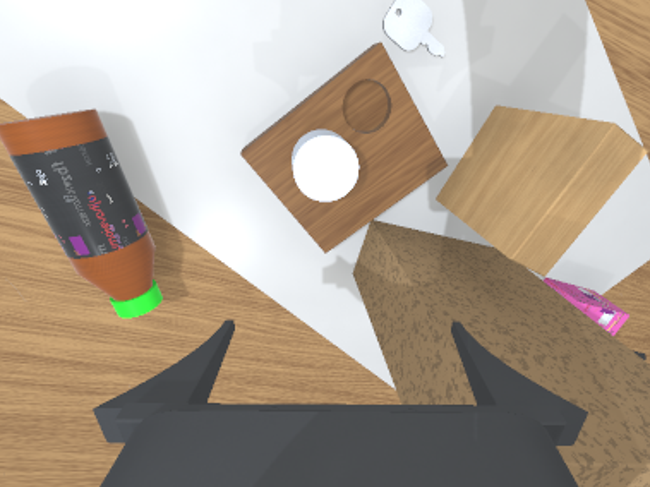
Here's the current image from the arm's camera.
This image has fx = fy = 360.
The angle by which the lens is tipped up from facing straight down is 26°.
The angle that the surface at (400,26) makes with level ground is 0°.
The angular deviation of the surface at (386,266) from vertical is 0°.
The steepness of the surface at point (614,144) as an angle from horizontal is 1°.
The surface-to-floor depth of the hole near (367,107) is 9 millimetres.
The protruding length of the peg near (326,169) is 25 millimetres.
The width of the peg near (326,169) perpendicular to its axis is 40 millimetres.
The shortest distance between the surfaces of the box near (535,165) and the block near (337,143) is 17 millimetres.
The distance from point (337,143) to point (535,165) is 114 millimetres.
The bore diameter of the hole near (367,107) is 32 millimetres.
